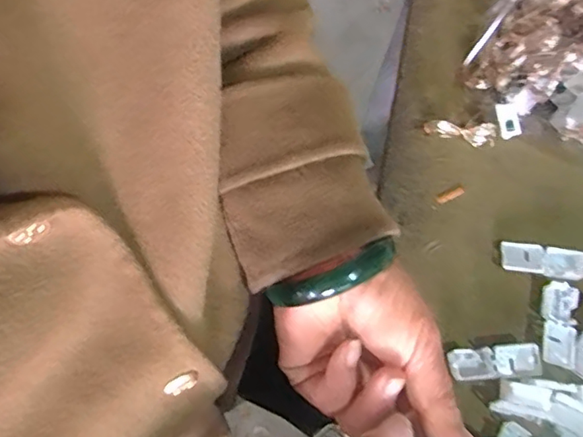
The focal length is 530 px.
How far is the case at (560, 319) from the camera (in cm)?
35.3
